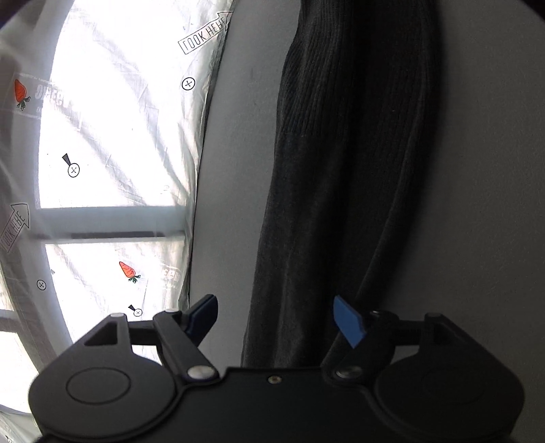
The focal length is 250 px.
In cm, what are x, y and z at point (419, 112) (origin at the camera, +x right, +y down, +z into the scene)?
(7.4, -6.5, 10.8)

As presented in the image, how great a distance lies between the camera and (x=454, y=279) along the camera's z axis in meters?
0.10

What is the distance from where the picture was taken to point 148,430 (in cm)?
3.5

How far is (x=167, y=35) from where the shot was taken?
35.5 centimetres

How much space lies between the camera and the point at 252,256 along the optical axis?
28.4 cm

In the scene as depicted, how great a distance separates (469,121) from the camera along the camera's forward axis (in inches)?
3.45

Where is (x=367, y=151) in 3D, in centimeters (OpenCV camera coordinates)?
(5.4, -5.2, 14.3)

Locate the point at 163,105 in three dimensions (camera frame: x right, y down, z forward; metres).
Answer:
(-0.226, -0.259, 0.417)

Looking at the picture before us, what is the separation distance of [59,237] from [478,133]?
25.16 inches

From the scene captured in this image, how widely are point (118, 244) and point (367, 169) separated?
52.9 centimetres

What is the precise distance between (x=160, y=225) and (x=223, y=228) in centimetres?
23.0

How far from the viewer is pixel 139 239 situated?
502 millimetres

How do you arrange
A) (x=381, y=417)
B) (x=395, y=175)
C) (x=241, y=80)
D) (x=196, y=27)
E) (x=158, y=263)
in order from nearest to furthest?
(x=381, y=417) < (x=395, y=175) < (x=241, y=80) < (x=196, y=27) < (x=158, y=263)

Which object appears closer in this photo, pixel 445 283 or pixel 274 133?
pixel 445 283

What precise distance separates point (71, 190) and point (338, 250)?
50.8 cm

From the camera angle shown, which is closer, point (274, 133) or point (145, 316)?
point (274, 133)

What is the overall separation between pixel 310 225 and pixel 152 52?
1.582 feet

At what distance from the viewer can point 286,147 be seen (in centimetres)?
18.0

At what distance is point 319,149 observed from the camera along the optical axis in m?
0.16

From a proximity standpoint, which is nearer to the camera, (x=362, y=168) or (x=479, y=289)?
(x=479, y=289)

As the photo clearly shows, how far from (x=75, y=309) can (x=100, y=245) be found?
20.5 centimetres

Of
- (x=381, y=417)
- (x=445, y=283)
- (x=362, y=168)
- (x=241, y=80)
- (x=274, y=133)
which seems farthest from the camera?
(x=241, y=80)

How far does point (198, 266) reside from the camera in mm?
508
